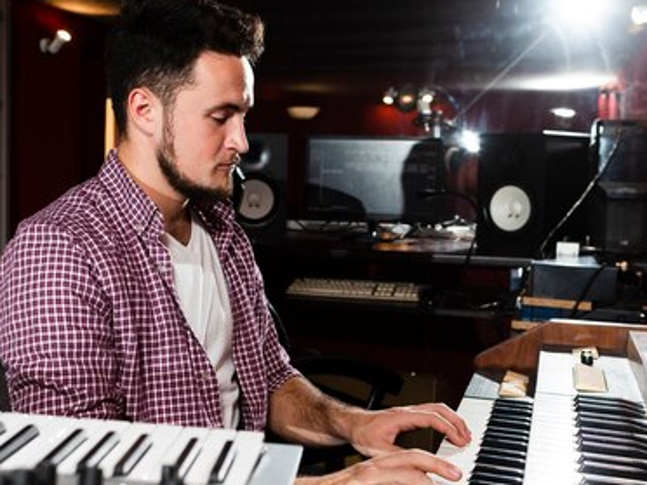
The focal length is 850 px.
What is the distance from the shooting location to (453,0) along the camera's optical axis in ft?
15.6

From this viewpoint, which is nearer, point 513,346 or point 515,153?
point 513,346

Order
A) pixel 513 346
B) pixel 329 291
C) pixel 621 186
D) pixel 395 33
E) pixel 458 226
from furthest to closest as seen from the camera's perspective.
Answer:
pixel 395 33 > pixel 458 226 > pixel 329 291 > pixel 621 186 > pixel 513 346

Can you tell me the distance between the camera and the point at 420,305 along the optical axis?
11.3 feet

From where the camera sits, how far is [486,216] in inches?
135

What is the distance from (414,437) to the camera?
3294 millimetres

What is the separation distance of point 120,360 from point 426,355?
2914 mm

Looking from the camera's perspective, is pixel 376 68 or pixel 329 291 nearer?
pixel 329 291

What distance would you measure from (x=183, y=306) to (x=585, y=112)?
361 cm

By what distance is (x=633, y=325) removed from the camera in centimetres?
178

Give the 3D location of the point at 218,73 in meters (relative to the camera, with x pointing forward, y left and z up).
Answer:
(1.53, 0.19, 0.31)

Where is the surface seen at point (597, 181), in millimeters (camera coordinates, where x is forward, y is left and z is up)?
(3061, -951, 213)

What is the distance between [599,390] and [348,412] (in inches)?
16.9

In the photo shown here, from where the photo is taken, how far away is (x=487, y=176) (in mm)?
3441

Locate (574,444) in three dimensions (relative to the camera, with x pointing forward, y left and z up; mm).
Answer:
(1223, -348, -281)

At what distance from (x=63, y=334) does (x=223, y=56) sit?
0.60m

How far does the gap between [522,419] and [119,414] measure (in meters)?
0.64

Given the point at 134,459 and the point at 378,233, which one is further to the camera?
the point at 378,233

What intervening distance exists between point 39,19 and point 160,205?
13.3 feet

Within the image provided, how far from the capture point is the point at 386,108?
5080 mm

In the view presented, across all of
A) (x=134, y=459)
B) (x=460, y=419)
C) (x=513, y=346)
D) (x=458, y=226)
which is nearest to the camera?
(x=134, y=459)

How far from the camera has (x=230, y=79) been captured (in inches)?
60.9

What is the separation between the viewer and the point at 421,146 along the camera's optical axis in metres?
3.87
